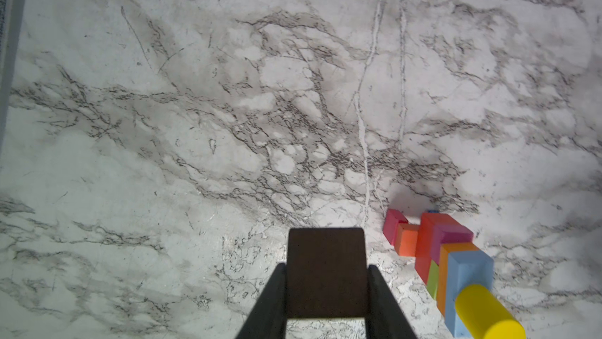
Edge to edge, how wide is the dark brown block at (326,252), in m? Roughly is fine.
0.03

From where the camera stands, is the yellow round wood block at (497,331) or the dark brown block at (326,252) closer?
dark brown block

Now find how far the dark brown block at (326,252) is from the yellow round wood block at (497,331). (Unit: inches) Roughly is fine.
6

